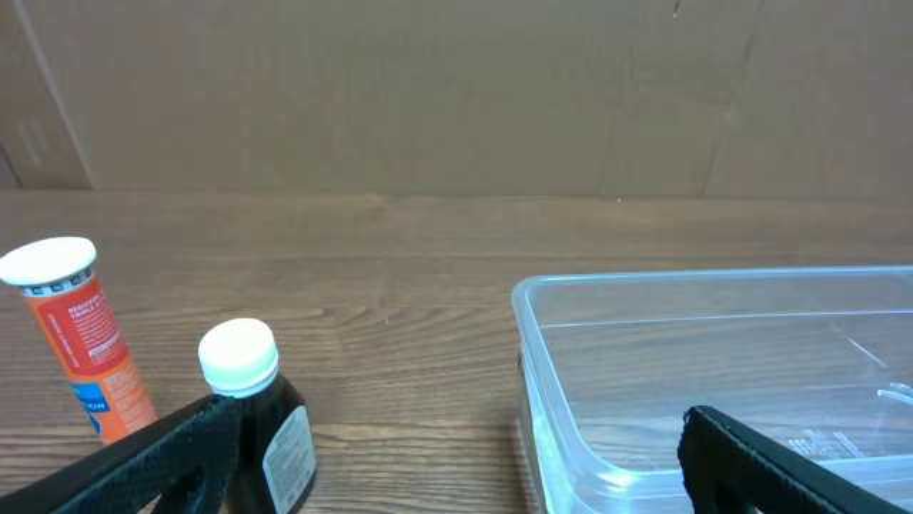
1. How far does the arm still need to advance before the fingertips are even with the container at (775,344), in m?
~0.175 m
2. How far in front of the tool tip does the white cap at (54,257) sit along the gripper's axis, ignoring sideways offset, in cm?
~11.3 cm
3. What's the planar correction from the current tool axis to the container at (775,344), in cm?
20.8 cm right, then 11.1 cm down
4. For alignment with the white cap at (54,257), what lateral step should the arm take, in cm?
18.0 cm left
